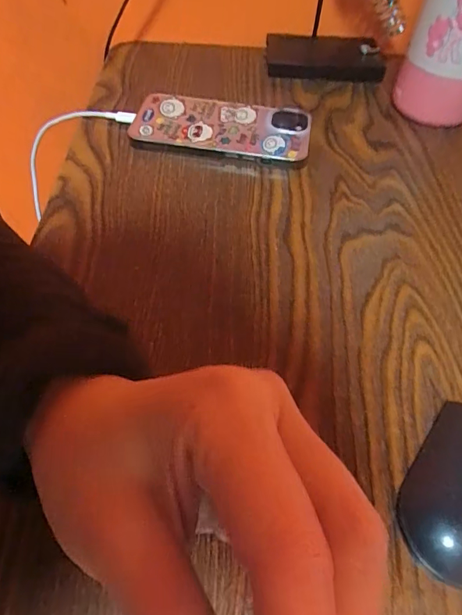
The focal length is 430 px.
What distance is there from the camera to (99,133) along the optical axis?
346 mm

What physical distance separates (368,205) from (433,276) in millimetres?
70

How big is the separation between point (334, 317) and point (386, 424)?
66 mm

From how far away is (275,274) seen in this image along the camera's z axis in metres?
0.271

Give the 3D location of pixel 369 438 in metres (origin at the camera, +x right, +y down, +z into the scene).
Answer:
(0.068, 0.065, 0.212)

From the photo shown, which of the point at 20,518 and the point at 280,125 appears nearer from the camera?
the point at 20,518

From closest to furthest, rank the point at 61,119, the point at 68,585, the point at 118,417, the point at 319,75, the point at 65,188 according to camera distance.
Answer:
the point at 118,417, the point at 68,585, the point at 65,188, the point at 61,119, the point at 319,75

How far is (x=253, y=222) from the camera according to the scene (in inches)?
11.50

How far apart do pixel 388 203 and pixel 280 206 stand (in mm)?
78

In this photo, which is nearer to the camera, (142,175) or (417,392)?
(417,392)

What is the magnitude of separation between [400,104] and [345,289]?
0.197 metres

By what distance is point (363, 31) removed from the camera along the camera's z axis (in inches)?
15.91

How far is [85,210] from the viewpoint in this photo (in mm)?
300

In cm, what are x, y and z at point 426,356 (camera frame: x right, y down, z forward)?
(10.9, 2.7, 23.9)

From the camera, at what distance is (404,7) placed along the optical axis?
0.366 m

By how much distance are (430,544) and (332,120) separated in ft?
1.018

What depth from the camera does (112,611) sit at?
0.550 ft

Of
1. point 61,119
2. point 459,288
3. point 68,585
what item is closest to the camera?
point 68,585

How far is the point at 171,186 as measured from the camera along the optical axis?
0.310 m

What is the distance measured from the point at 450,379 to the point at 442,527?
0.248ft

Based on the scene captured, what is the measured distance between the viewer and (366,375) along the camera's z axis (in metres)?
0.231

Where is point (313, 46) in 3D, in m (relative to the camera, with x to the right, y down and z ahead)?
(0.075, -0.237, 0.391)
